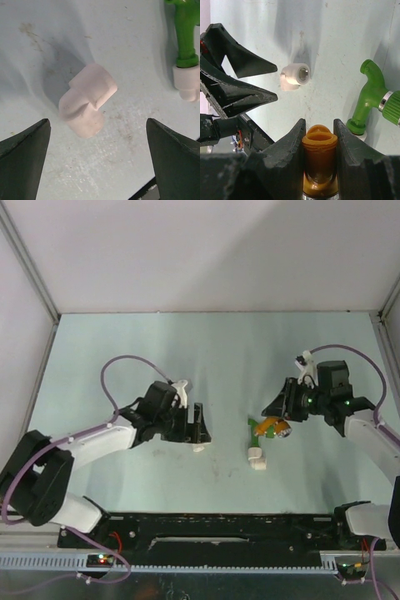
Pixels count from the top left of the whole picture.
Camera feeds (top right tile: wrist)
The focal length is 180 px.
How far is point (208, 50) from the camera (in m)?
0.26
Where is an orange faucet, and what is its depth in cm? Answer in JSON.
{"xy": [319, 152], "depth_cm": 10.4}
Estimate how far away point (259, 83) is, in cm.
45.7
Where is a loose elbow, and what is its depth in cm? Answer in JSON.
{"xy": [295, 76], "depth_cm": 30.3}
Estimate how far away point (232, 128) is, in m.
0.54
